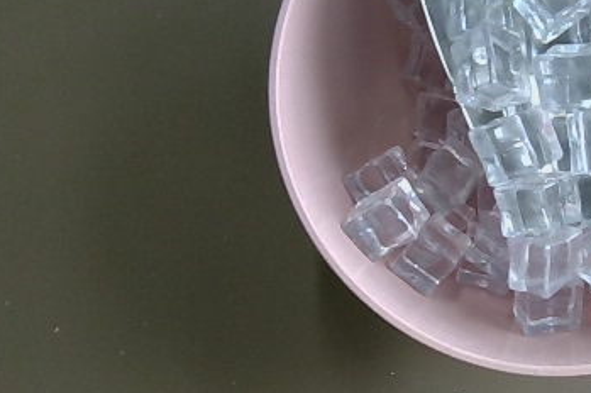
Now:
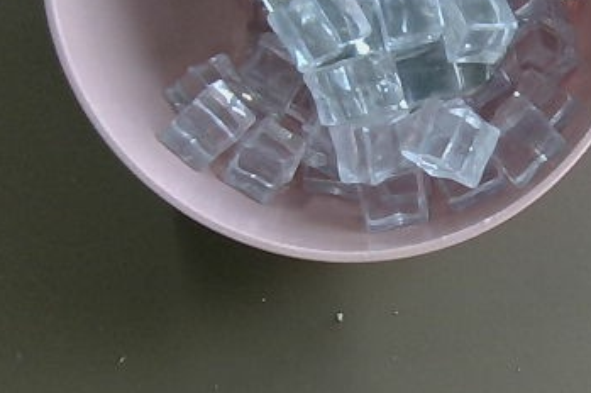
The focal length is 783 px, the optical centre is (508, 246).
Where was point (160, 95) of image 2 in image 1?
[340, 182]
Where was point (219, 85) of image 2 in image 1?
[402, 182]
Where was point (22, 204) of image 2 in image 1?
[174, 255]
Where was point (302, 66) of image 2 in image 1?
[493, 181]
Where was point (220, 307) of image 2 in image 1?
[350, 375]
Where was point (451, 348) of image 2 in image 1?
out of view
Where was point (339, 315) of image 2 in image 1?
out of view
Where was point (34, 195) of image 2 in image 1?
[186, 249]
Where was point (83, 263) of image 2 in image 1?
[225, 319]
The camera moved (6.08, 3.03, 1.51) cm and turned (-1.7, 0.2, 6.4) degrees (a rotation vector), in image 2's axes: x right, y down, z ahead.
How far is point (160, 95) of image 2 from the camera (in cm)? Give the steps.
Same point in image 1: (340, 182)
Lens distortion: small
Without the rotation = (340, 182) rotated by (1.7, -0.2, -6.4) degrees = (329, 178)
Shift in x = 329 - 160 = 169 px
Pixels from centre = 329 - 508 = -179 px
Depth = (focal length * move right - pixels from centre * move ahead) / shift = (783 * 6.08 - (-179) * 1.51) / 169 = (4760.64 - (-270.29)) / 169 = 5030.93 / 169 = 29.8 cm
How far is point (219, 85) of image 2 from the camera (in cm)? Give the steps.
Same point in image 1: (402, 182)
Lens distortion: small
Without the rotation = (402, 182) rotated by (1.7, -0.2, -6.4) degrees = (391, 171)
Shift in x = 391 - 219 = 172 px
Pixels from centre = 391 - 508 = -117 px
Depth = (focal length * move right - pixels from centre * move ahead) / shift = (783 * 6.08 - (-117) * 1.51) / 172 = (4760.64 - (-176.67)) / 172 = 4937.31 / 172 = 28.7 cm
